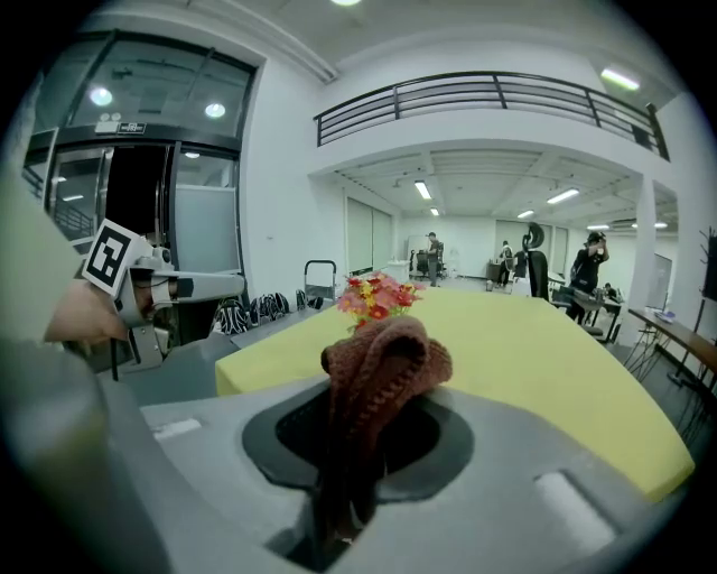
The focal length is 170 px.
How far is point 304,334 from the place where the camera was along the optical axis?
465 millimetres

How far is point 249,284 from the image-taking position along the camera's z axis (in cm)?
220.5

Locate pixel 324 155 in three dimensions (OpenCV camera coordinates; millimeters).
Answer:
(-608, -2271, 2374)

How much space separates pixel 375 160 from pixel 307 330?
3303 mm

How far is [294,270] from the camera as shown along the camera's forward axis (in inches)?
107.98

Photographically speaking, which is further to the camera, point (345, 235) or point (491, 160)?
point (345, 235)

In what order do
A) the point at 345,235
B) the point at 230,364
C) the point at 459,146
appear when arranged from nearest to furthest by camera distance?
the point at 230,364 < the point at 459,146 < the point at 345,235

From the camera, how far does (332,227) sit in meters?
3.402

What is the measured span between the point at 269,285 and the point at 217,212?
1.305m

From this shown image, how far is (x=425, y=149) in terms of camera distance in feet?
6.155

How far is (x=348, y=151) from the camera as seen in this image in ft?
7.103

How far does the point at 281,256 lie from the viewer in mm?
2503

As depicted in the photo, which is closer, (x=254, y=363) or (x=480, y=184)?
(x=254, y=363)

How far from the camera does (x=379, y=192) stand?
440.1 centimetres

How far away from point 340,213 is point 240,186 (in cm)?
210.1

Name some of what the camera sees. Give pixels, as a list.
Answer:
- brown knitted cloth [383,358]

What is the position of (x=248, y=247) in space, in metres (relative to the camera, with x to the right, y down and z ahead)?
(-1.531, -0.587, 2.027)

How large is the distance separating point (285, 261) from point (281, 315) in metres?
0.959
